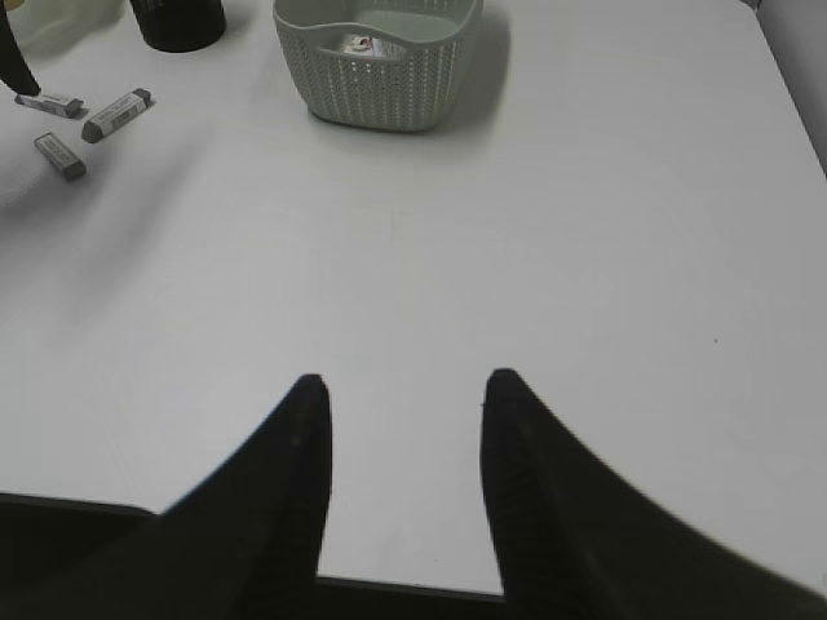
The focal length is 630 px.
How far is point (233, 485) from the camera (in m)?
0.080
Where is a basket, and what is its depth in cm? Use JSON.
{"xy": [376, 66], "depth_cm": 45.5}
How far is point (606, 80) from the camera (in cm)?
55.1
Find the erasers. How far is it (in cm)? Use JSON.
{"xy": [120, 115], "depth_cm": 51.2}
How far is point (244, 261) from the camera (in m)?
0.431
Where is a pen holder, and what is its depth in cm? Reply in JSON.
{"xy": [178, 20], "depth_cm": 56.1}
